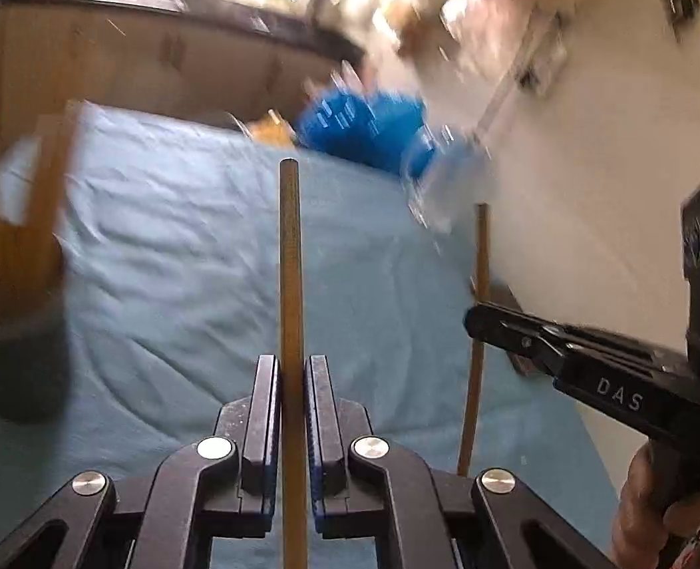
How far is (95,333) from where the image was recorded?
257mm

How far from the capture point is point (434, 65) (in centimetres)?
102.0

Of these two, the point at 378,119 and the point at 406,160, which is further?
the point at 378,119

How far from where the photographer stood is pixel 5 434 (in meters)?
0.169

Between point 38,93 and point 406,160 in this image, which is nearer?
point 406,160

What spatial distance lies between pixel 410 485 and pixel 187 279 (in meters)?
0.315

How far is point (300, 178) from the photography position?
585 mm

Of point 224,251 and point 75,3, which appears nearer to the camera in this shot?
point 224,251

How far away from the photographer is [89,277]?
288mm

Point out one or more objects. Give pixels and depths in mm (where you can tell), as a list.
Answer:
- wooden chopstick (291, 269)
- dark holder cup (21, 349): 149 mm

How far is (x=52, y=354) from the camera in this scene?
0.172 meters

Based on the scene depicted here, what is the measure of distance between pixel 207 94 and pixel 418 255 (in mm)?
1215

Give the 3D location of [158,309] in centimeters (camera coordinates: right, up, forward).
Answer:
(-15.2, -2.2, 30.3)

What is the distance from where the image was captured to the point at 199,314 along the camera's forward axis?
32.1cm

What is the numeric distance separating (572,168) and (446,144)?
0.814 ft

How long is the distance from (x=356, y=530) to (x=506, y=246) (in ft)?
2.563

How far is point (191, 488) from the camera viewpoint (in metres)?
0.065

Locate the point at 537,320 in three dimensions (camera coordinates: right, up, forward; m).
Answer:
(0.095, -0.019, 0.192)
